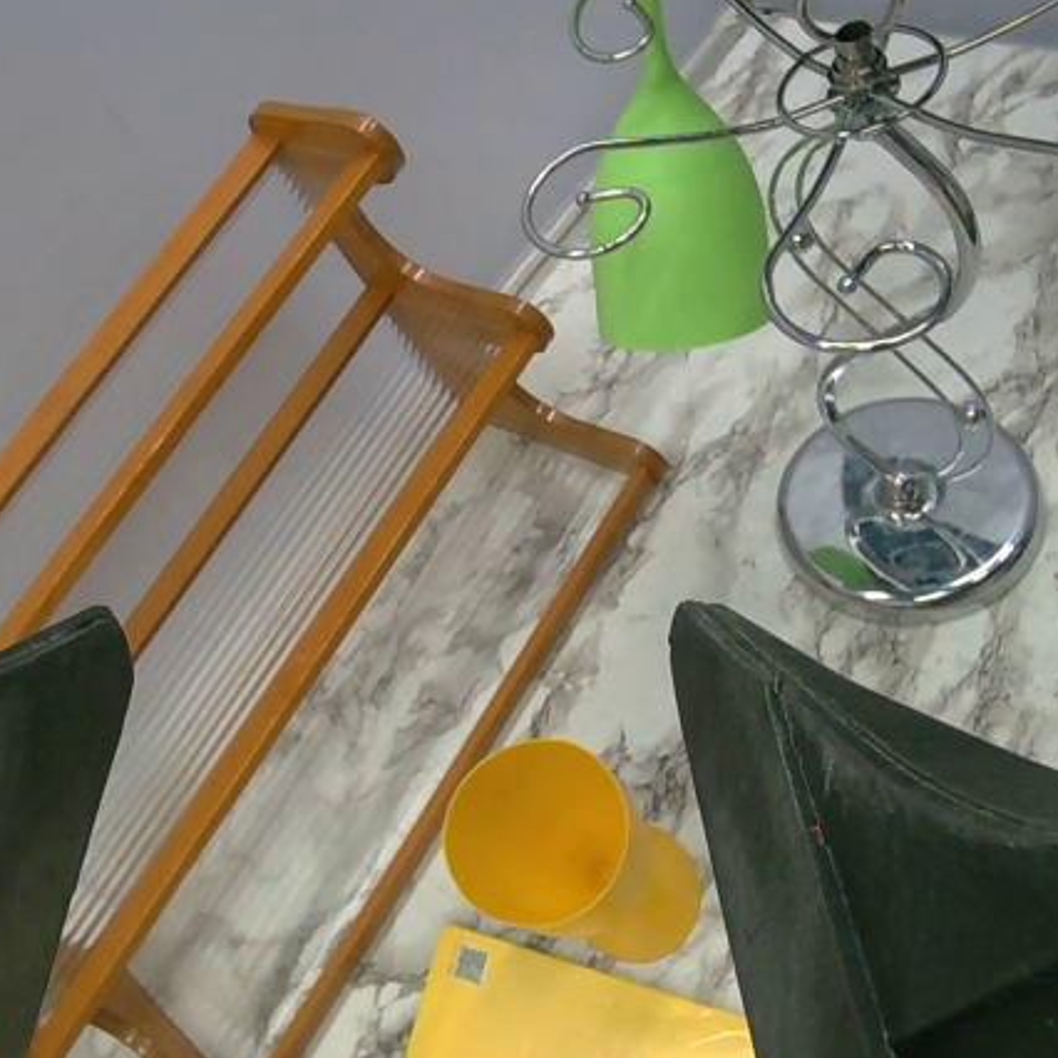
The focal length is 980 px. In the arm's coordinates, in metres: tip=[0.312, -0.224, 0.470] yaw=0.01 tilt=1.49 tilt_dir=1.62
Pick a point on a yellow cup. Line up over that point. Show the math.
Yellow cup: pixel (550, 850)
Spot straight below the gripper: (798, 1001)
Offset right in the image: about -0.097 m
Offset up in the image: about 0.065 m
Image right, in the arm's axes = (cos(yaw), sin(yaw)) = (cos(0.01), sin(0.01)) = (1.000, 0.010)
Image up, in the arm's axes = (-sin(yaw), cos(yaw)) = (-0.010, 1.000)
Move = offset right * image right + offset up * image up = -0.097 * (1.000, 0.010) + 0.065 * (-0.010, 1.000) = (-0.098, 0.064) m
Target = tip + move = (0.312, -0.224) + (-0.098, 0.064) = (0.214, -0.160) m
Length of the move = sqrt((-0.098)^2 + 0.064^2) = 0.117 m
Lined up before moving (within 0.02 m)? 0.117 >= 0.02, so no
